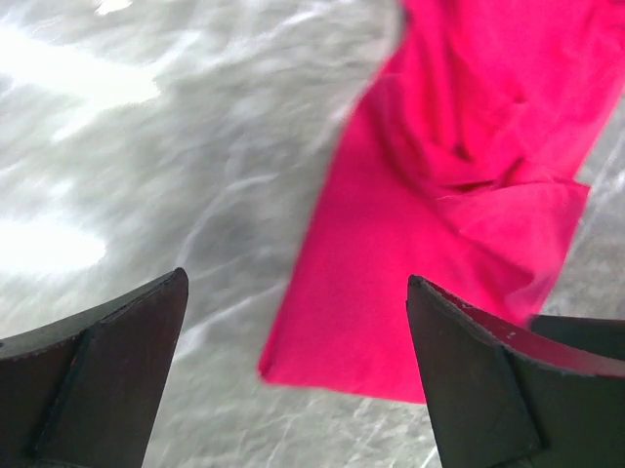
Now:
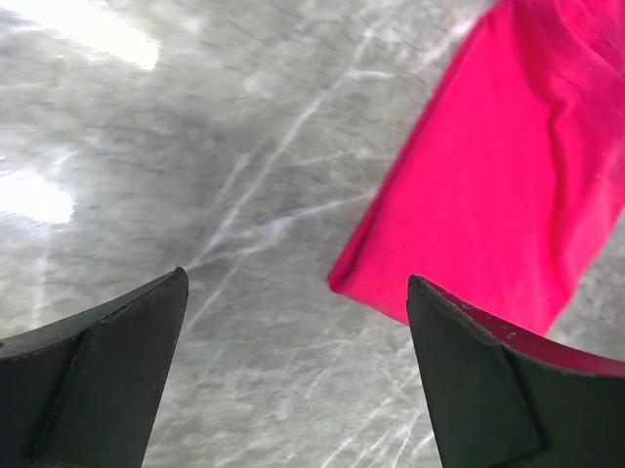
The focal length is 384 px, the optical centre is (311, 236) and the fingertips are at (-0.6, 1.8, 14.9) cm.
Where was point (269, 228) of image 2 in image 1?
[186, 336]
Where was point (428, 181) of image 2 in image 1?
[336, 262]
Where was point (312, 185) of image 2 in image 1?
[218, 292]
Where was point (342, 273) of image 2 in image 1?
[269, 359]
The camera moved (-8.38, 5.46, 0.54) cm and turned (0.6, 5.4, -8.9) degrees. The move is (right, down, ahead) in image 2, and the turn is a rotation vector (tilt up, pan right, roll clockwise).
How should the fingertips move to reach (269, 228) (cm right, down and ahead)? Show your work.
Match in image 1: (186, 336)
Lens distortion: small
Corrected for the turn = (186, 336) rotated by (-0.6, -5.4, 8.9) degrees = (129, 320)
Parallax in x = 129 - 269 = -140 px
Pixels from centre = 129 - 311 = -182 px
Depth = (focal length · move right - pixels from centre · move ahead) / parallax = (384 · (-8.38) - (-182) · 0.54) / (-140) = (-3217.92 - (-98.28)) / (-140) = -3119.64 / (-140) = 22.3 cm
Right of the camera = (x - centre x) · depth / focal length = (269 - 311) · 22.3 / 384 = -2.4 cm
Down from the camera = (y - centre y) · depth / focal length = (228 - 236) · 22.3 / 384 = -0.5 cm
Offset = (right, down, depth) - fingertips = (-2.4, -0.5, 22.3) - (-0.6, 1.8, 14.9) = (-1.8, -2.3, 7.4) cm
If I closed now, would that point be between the fingertips? no
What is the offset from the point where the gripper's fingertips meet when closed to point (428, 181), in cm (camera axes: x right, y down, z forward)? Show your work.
Match in image 1: (336, 262)
Lens distortion: small
Corrected for the turn = (336, 262) rotated by (-0.6, -5.4, 8.9) degrees = (295, 267)
Parallax in x = 295 - 428 = -133 px
Pixels from centre = 295 - 311 = -16 px
Depth = (focal length · move right - pixels from centre · move ahead) / parallax = (384 · (-8.38) - (-16) · 0.54) / (-133) = (-3217.92 - (-8.64)) / (-133) = -3209.28 / (-133) = 24.1 cm
Right of the camera = (x - centre x) · depth / focal length = (428 - 311) · 24.1 / 384 = 7.3 cm
Down from the camera = (y - centre y) · depth / focal length = (181 - 236) · 24.1 / 384 = -3.5 cm
Offset = (right, down, depth) - fingertips = (7.3, -3.5, 24.1) - (-0.6, 1.8, 14.9) = (7.9, -5.3, 9.2) cm
If I closed now, would that point be between the fingertips? no
